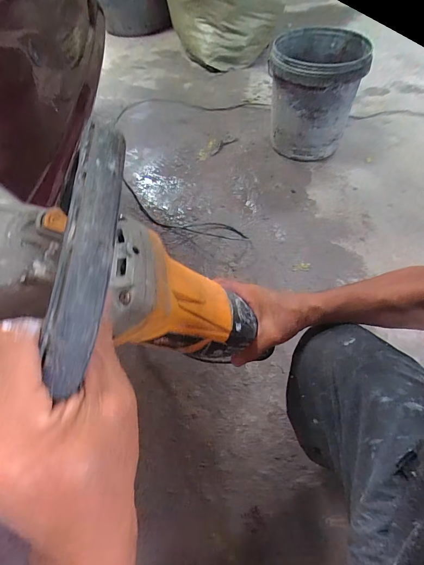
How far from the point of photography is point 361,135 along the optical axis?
1.272 m

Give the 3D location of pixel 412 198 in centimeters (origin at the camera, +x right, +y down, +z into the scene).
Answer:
(62.9, -26.5, 103.2)

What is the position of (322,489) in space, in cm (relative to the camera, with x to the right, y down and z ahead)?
(20.9, 39.0, 62.0)

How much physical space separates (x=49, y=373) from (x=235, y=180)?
107.3cm

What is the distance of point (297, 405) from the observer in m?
0.452

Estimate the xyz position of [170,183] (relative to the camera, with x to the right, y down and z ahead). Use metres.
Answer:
(-0.141, -0.338, 1.128)

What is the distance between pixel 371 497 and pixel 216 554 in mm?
369

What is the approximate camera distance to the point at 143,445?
2.211ft

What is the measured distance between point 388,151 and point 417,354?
2.597 ft

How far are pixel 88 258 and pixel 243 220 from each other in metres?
0.898

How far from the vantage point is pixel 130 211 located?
3.394 ft

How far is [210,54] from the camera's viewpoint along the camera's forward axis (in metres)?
1.508

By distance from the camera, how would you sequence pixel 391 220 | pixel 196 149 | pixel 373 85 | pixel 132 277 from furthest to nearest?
pixel 373 85
pixel 196 149
pixel 391 220
pixel 132 277

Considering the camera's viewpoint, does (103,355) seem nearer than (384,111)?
Yes

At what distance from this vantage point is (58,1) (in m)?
0.715

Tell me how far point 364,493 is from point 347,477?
0.033 metres

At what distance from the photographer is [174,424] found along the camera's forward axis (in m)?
0.704

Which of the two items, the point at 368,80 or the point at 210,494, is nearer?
the point at 210,494

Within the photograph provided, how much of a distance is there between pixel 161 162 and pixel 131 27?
3.154ft

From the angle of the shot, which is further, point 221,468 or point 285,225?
point 285,225

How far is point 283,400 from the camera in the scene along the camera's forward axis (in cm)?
71.8

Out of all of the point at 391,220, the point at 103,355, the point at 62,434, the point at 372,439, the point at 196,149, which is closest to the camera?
the point at 62,434

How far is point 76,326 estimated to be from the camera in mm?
140
